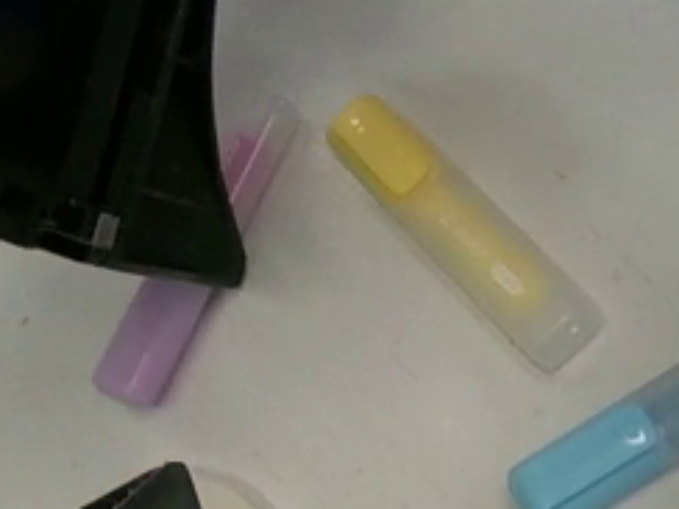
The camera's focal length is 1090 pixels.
If the yellow highlighter at x=429, y=196 and the purple highlighter at x=157, y=332 got mixed up and traded places, where would the purple highlighter at x=157, y=332 sit relative to the yellow highlighter at x=429, y=196 afterward, right or left?
A: right B: left
A

If this photo were mirrored left to right, would the purple highlighter at x=157, y=332 end up on the left half?
A: yes B: no
B

Sliding a ruler held flat across the picture from its top edge downward, which of the yellow highlighter at x=429, y=196 or the purple highlighter at x=157, y=332 does the ruler reach first?
A: the yellow highlighter B: the purple highlighter
A

